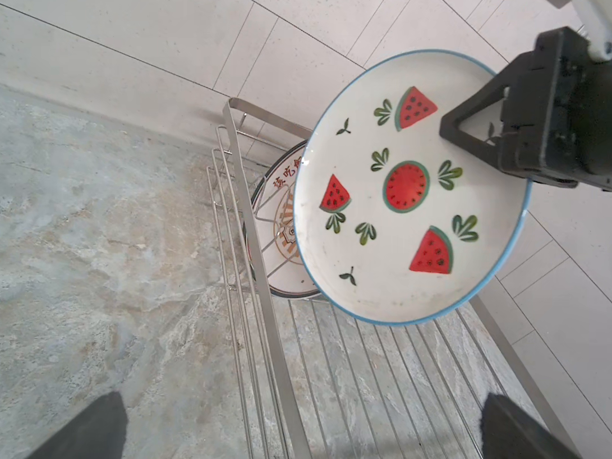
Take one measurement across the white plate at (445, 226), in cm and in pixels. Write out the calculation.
Actual size: about 20.2 cm
Opposite edges: (365, 72), (447, 311)
Apparent size = sqrt((447 - 365)^2 + (311 - 72)^2) = 253 px
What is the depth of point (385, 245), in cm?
30.3
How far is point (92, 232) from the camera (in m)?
0.344
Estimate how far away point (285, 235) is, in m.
0.414
